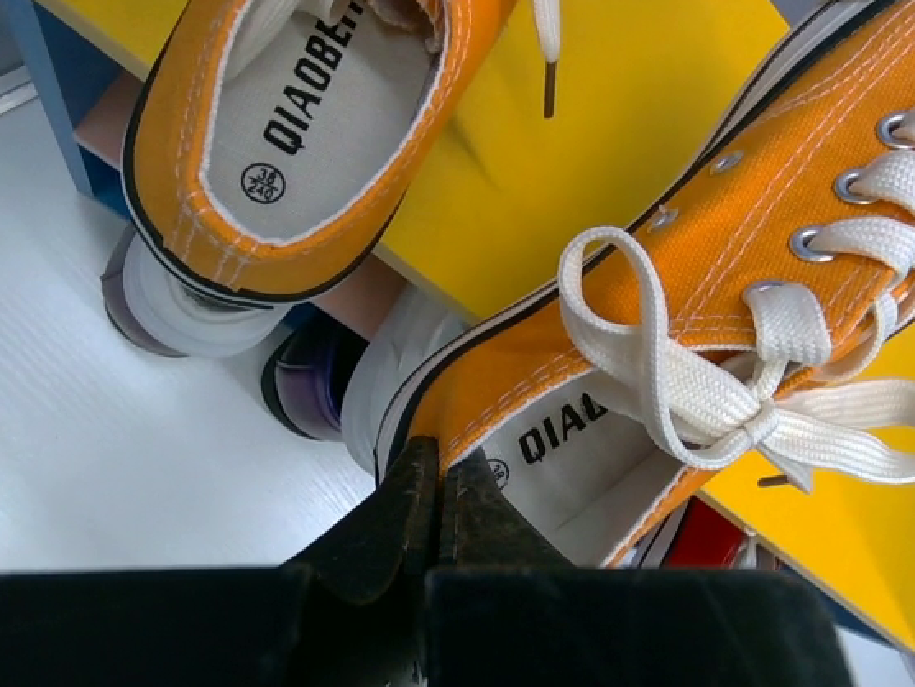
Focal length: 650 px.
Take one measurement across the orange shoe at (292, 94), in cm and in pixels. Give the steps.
True size: about 5.8 cm
Edge pixels: (177, 26), (415, 168)
Apparent size = sqrt((415 - 177)^2 + (168 - 26)^2) = 277 px
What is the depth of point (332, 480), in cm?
47.5
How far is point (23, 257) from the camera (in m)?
0.38
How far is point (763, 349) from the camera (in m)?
0.12
